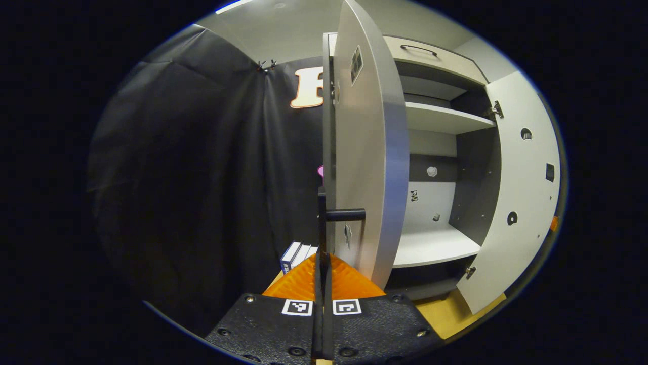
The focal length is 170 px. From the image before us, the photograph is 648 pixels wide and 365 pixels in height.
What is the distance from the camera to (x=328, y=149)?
12.33 inches

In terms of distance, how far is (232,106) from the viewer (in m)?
0.546

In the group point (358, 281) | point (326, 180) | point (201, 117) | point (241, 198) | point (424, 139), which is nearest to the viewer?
point (358, 281)

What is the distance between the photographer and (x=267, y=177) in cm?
84.4

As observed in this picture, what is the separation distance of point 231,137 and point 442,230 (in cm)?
98.6

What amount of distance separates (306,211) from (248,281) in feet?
1.836

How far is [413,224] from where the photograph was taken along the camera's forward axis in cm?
61.8

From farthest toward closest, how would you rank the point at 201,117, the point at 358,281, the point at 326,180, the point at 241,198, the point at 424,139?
1. the point at 241,198
2. the point at 424,139
3. the point at 201,117
4. the point at 326,180
5. the point at 358,281

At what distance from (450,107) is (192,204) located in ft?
3.578

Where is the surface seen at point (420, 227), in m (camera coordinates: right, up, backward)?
(0.411, -0.206, -0.581)

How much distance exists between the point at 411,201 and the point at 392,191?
602mm

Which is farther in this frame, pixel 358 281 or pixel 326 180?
pixel 326 180

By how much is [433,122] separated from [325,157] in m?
0.390

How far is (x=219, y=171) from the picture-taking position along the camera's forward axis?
0.529 metres

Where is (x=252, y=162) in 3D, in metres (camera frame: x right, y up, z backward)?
(-0.356, 0.123, -0.743)

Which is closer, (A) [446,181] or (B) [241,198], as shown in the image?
(A) [446,181]

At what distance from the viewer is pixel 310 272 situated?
4.15 inches

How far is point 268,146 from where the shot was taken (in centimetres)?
81.3

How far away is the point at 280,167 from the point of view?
32.23 inches

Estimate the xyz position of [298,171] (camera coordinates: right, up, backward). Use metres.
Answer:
(-0.129, 0.078, -0.803)

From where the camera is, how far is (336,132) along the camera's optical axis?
29.7 centimetres

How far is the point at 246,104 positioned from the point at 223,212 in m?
0.585
